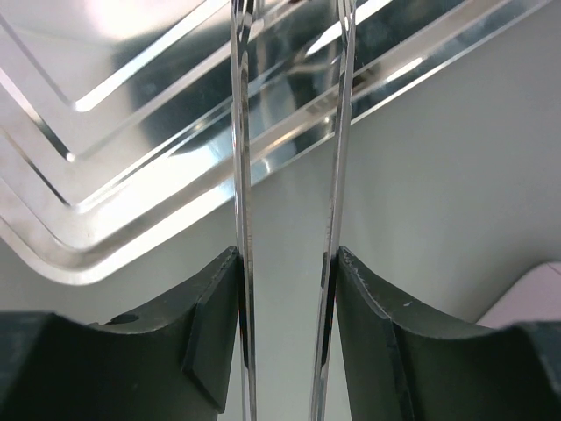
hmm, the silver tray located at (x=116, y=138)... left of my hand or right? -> left
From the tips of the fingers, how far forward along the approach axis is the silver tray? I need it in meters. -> approx. 0.08 meters
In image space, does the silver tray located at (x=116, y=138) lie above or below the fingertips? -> above
